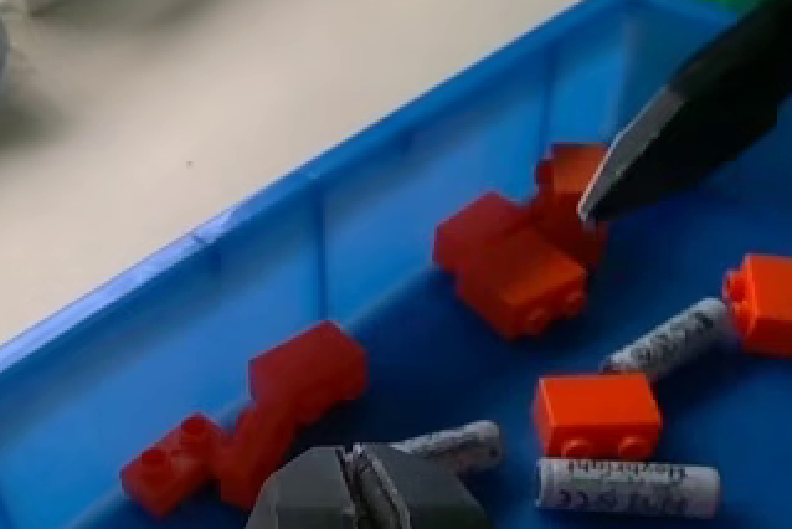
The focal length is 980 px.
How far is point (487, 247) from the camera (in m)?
0.301
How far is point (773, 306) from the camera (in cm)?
27.8
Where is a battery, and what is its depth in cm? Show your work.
Location: (572, 485)
Edges: (536, 482), (720, 493)
Apparent span = √((720 − 536)² + (493 − 482)²) = 184 px
Physical span ≈ 4.4 cm
Depth = focal length × physical span / apparent span = 980 × 4.4 / 184 = 23.4 cm
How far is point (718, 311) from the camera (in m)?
0.279
